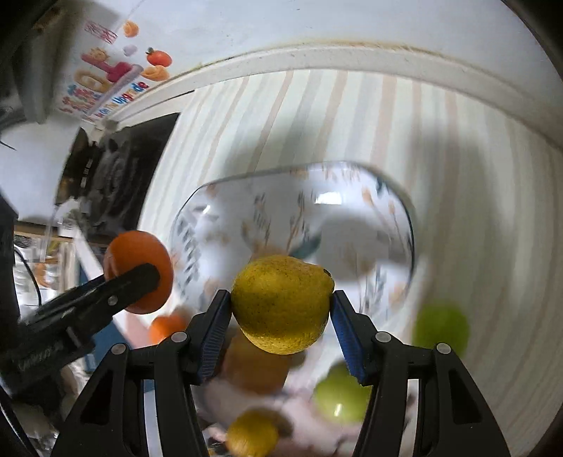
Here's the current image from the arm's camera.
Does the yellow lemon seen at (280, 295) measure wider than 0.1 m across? no
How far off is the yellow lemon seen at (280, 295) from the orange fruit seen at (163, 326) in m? Going straight from the orange fruit seen at (163, 326) to the yellow lemon seen at (280, 295) covers 0.223 m.
